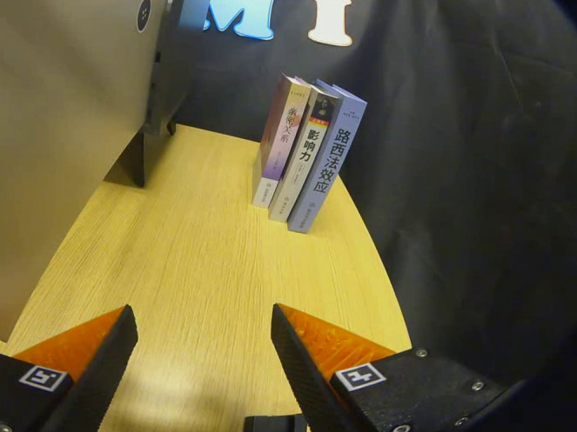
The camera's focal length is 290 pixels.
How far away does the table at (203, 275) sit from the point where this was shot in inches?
approximately 11.9 inches

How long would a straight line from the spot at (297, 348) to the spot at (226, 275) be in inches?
approximately 8.6 inches

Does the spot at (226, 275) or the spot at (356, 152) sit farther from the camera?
the spot at (356, 152)

